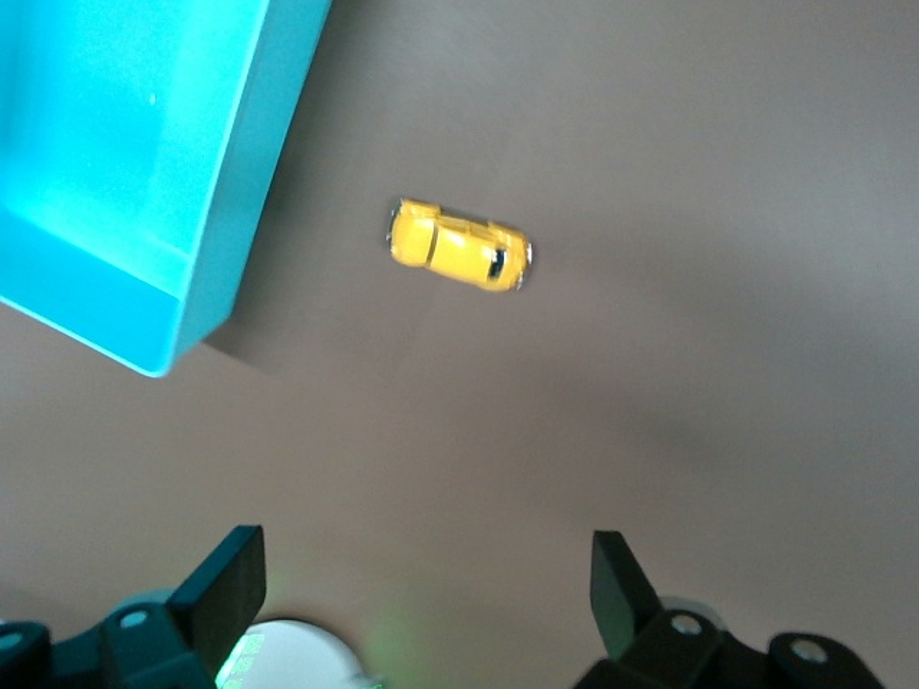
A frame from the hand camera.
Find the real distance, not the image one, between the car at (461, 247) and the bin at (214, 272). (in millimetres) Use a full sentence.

A straight line from the car to the bin would be 187mm long.

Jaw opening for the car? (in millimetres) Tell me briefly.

To fit around the car, the fingers should spread 47mm.

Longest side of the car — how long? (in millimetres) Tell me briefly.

The actual length of the car is close to 110mm.

